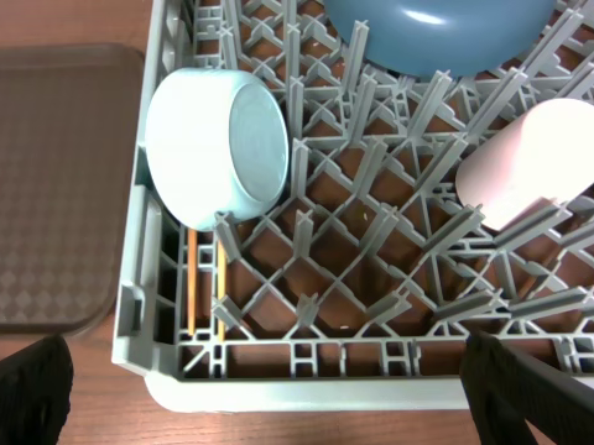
What's the range from the camera to the blue dish at pixel (460,36)?
1) 30 cm
2) 16 cm
Answer:
1
Give the along-axis distance from the fingertip plane to the pink cup at pixel (553,152).
1) 17 cm
2) 30 cm
Answer:
1
How far left/right must the TCP travel to sit in line with the pink cup at pixel (553,152)?
1) right 18 cm
2) left 18 cm
Answer:
1
Which direction and how far sideways to align the fingertips with the blue dish at pixel (460,36)?
1) left 15 cm
2) right 15 cm
Answer:
2
For the gripper to line up with the blue dish at pixel (460,36), what vertical move in the gripper frame is needed?
1) up 7 cm
2) down 7 cm
Answer:
1
